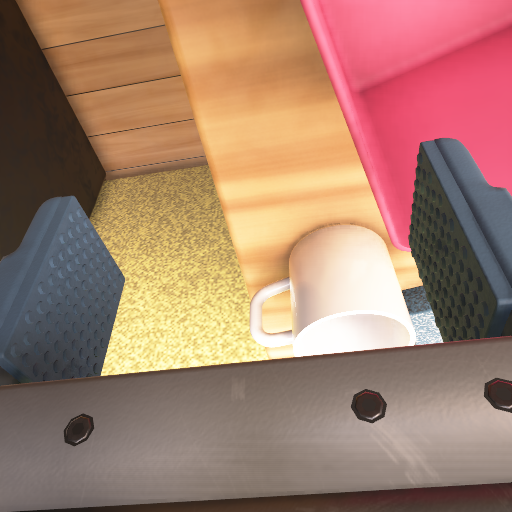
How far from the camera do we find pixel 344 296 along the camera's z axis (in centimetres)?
30.1

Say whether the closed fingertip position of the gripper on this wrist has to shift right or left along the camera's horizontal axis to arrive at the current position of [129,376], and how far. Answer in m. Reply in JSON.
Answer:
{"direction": "left", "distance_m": 0.019}

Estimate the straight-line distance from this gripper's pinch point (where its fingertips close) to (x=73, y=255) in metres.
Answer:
0.05

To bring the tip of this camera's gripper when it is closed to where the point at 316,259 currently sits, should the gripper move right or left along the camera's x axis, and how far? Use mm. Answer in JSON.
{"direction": "right", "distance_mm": 48}

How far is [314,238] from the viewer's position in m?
0.35

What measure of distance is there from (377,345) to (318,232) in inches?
4.14

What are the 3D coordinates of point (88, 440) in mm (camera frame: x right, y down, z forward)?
(-25, 27, 64)

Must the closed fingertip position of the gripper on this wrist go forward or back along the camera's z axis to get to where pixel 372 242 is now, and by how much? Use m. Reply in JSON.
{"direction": "forward", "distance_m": 0.213}

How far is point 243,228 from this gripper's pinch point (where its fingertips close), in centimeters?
22.8

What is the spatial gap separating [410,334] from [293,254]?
4.42 inches

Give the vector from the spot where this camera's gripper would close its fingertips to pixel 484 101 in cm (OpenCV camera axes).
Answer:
(11.2, -6.4, 8.0)

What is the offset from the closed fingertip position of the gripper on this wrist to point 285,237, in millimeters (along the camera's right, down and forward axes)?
(26, -5, 235)

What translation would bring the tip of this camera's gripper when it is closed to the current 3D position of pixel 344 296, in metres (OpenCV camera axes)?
(0.063, 0.039, 0.170)

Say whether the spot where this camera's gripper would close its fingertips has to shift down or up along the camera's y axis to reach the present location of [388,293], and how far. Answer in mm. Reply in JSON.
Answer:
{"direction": "down", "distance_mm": 38}

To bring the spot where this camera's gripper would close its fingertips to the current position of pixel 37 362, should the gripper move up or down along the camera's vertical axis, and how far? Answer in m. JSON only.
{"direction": "down", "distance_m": 0.035}

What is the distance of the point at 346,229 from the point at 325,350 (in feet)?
0.34

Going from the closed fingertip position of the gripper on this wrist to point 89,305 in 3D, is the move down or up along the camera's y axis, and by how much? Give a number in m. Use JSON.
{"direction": "down", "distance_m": 0.025}

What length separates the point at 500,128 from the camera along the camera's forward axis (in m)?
0.20

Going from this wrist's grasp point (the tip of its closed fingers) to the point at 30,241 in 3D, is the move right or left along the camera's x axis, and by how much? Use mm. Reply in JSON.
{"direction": "left", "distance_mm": 56}

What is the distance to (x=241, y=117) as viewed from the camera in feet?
0.94
